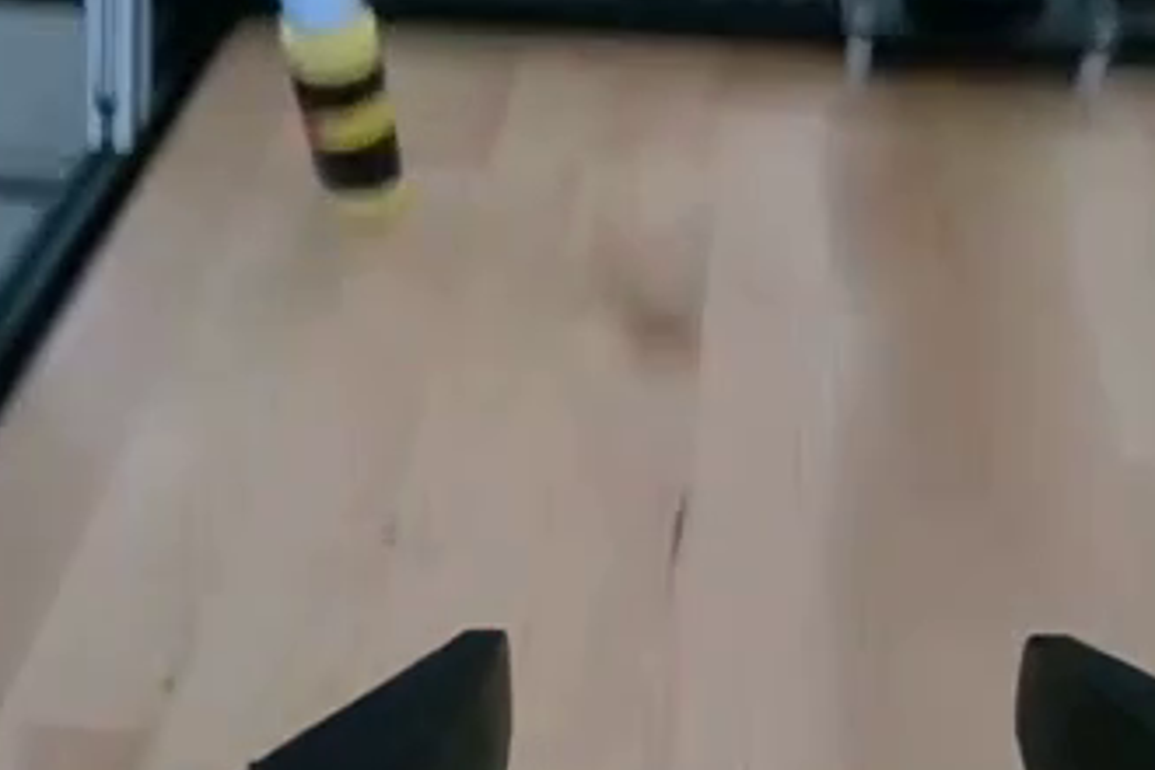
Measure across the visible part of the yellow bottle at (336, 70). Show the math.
Actual size ~ 3.2 cm
Opposite edges: (295, 81), (384, 59)
Apparent size = sqrt((384 - 295)**2 + (81 - 59)**2) = 92 px
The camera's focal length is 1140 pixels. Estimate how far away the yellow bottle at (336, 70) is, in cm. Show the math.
Distance from the camera = focal length * actual size / apparent size = 1140 * 3.2 / 92 = 39.7 cm
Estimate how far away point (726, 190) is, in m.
0.465
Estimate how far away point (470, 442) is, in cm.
37.8
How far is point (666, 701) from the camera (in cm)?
31.9
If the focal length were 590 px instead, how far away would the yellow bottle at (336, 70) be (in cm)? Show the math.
Distance from the camera = focal length * actual size / apparent size = 590 * 3.2 / 92 = 20.5 cm
